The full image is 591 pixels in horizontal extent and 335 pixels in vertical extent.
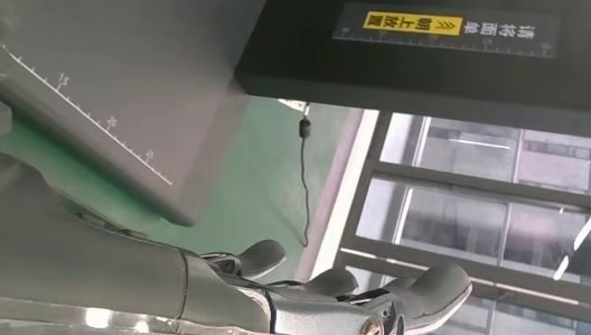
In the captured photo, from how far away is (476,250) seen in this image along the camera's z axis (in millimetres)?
2455

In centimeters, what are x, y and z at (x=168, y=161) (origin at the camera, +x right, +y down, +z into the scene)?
(-9.6, -0.4, 37.8)

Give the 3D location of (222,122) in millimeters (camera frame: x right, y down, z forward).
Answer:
(-64, -40, 434)

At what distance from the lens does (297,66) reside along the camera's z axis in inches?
16.46

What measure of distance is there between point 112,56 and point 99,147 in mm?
58

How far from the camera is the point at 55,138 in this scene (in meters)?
0.298

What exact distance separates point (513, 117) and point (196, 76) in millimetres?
248

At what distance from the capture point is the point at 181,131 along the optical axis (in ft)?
1.262

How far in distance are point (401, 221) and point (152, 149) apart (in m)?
2.437

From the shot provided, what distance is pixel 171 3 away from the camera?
0.350m

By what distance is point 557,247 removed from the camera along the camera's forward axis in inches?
90.82

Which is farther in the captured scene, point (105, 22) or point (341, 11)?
point (341, 11)

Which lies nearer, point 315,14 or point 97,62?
point 97,62

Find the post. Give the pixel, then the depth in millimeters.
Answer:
(538, 45), 354 millimeters

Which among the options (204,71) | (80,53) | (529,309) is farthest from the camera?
(529,309)

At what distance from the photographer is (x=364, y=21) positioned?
1.379 feet

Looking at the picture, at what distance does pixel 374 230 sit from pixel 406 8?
7.758 feet

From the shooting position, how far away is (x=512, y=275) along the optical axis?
7.629 feet
